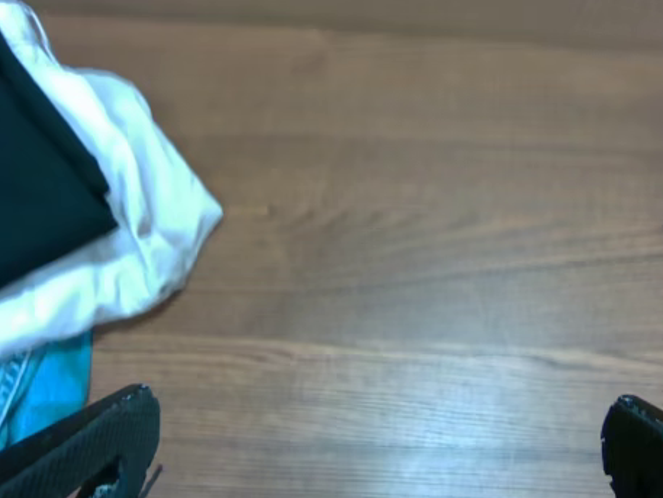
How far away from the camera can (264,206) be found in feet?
1.402

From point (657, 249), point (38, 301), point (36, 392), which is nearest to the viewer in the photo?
point (38, 301)

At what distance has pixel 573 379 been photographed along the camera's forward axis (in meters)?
0.337

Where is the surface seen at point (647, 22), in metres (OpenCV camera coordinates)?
(0.357, -0.256, 0.490)

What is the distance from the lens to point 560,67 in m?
0.504

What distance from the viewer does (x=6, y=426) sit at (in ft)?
1.073

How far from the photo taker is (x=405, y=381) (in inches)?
13.58

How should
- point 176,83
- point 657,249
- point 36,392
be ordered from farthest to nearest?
point 176,83
point 657,249
point 36,392

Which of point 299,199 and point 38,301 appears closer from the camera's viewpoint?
point 38,301

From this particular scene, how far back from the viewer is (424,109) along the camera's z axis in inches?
18.88

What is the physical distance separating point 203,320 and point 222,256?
0.186 feet

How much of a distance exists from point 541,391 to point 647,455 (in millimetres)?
287

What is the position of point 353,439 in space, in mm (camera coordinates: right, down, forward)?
(16, 132, 328)

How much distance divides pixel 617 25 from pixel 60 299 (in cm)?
60.2

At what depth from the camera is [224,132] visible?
47.3cm

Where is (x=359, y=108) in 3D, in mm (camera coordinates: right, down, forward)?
(29, -145, 484)

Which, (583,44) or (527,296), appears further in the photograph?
(583,44)

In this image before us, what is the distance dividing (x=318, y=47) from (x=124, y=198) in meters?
0.296

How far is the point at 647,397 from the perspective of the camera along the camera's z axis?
1.073ft

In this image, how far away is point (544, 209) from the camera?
41.2 centimetres

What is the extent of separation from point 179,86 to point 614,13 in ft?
1.577

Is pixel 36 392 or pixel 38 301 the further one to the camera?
pixel 36 392

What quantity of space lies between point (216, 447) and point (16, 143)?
9.17 inches
